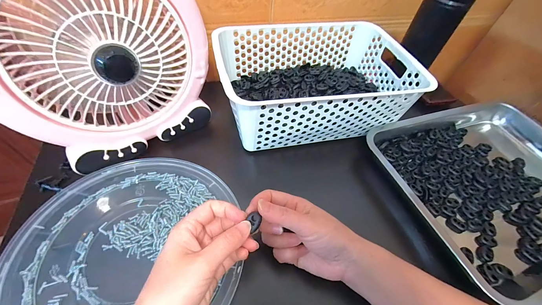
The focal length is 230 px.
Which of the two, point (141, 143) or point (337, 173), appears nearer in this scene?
point (141, 143)

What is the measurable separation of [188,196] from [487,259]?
40.3cm

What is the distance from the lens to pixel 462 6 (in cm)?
39.5

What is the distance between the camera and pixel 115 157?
1.058 feet

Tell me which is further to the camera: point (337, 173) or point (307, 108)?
point (337, 173)

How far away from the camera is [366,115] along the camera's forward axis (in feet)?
1.17

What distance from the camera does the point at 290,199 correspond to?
258mm

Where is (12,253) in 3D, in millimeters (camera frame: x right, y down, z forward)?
(-267, 105, 237)

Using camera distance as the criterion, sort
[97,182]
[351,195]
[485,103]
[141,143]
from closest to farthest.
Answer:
[97,182] < [141,143] < [351,195] < [485,103]

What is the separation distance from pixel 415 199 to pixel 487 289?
110 millimetres

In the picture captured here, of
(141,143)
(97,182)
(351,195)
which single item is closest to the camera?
(97,182)

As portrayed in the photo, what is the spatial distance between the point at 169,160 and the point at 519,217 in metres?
0.54

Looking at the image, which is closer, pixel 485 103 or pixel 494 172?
pixel 494 172

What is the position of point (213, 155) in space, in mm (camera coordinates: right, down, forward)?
(-118, 7, 470)

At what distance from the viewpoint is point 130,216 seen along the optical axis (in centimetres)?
28.5

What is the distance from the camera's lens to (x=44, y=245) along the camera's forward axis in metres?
0.26

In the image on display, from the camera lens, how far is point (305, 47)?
0.47 metres

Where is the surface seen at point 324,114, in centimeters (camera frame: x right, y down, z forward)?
(7.6, -5.4, 32.8)

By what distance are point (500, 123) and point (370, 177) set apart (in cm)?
36.2

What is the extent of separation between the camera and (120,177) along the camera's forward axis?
314mm

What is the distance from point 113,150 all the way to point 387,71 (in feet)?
1.58

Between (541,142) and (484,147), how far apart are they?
0.17 metres

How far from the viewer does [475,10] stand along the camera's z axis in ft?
2.46
